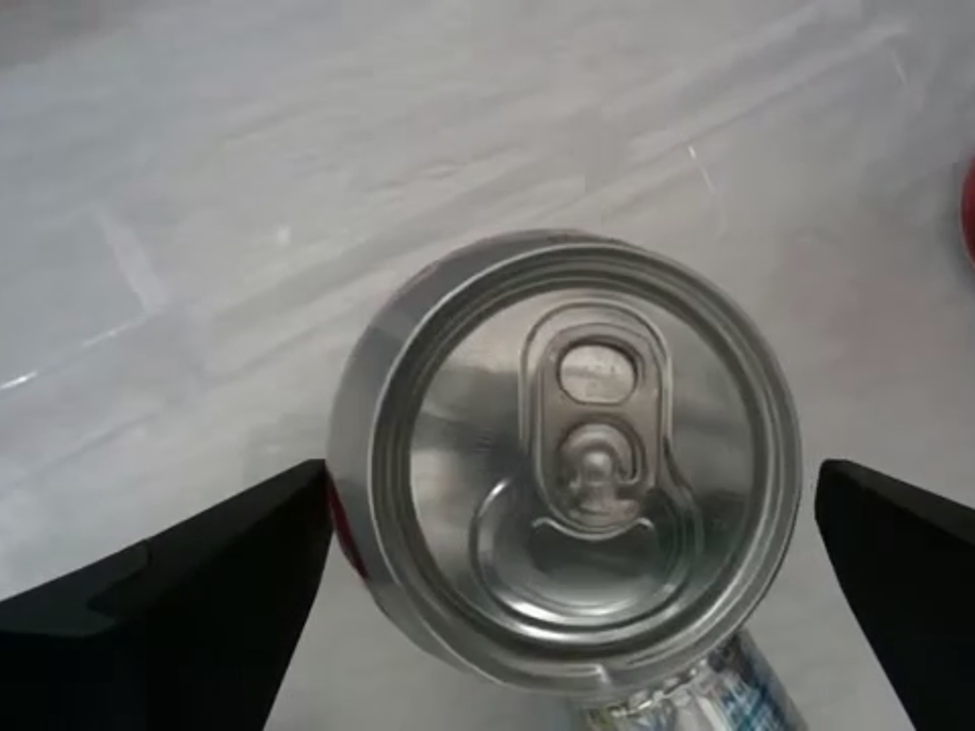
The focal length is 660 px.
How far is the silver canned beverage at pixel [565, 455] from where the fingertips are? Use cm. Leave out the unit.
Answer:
1.7
